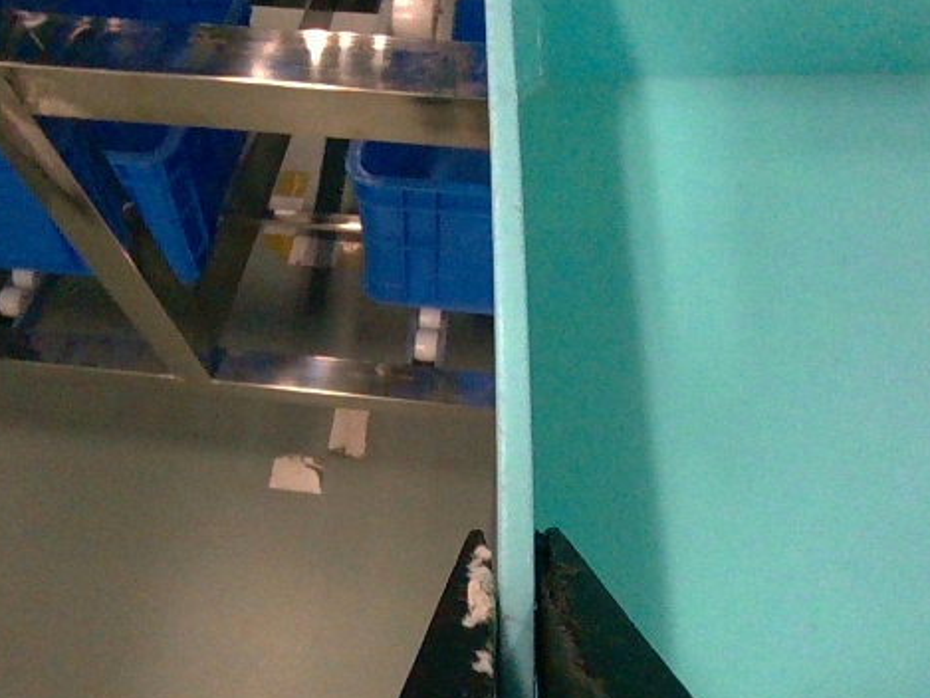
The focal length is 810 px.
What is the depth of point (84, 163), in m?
0.550
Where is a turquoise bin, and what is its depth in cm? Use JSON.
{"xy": [776, 94], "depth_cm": 22.6}
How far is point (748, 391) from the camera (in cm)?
19.8
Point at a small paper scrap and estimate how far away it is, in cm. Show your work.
Location: (296, 474)
Edges: (273, 471), (320, 476)
Span in pixels = √((320 - 273)² + (476 - 471)²) = 47 px
True span ≈ 7.0 cm
Distance from the camera = focal length × true span / span in pixels = 810 × 7.0 / 47 = 120.6 cm
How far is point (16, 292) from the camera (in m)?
0.997
